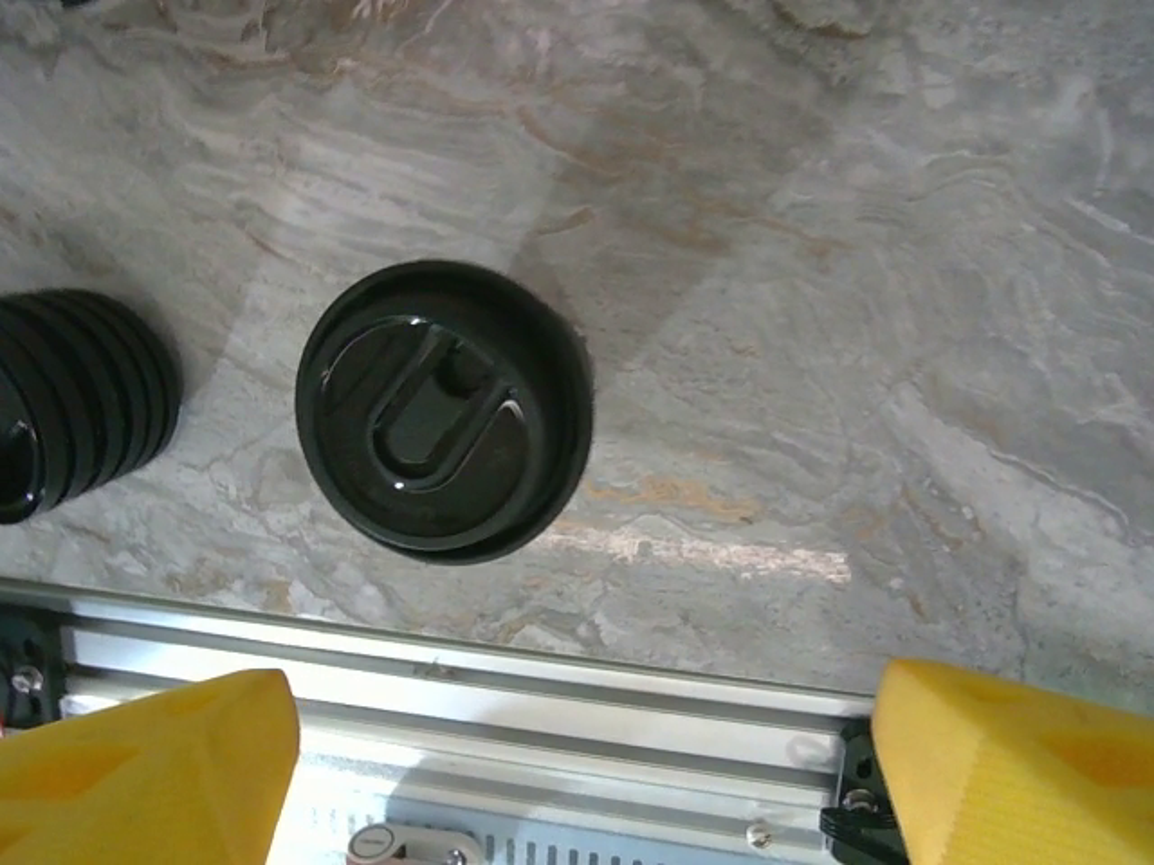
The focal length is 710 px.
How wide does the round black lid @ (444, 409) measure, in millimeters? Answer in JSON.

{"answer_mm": 83}

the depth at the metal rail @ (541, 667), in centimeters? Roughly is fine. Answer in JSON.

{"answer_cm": 34}

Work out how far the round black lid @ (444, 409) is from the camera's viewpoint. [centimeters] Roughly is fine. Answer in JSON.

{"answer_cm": 19}

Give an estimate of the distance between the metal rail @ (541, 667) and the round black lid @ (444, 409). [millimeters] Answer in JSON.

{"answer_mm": 192}

